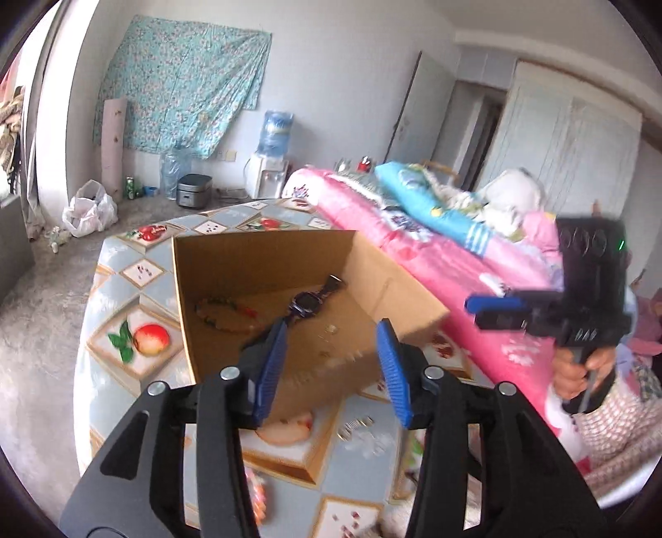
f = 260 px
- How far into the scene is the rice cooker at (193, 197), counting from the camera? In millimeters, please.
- Roughly 1533 mm.
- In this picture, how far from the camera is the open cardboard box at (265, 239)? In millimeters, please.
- Roughly 358 mm.
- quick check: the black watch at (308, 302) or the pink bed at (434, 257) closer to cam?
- The black watch.
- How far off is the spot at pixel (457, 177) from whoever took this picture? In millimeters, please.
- Roughly 2068 mm.
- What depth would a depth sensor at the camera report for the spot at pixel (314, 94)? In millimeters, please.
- Roughly 1891 mm.
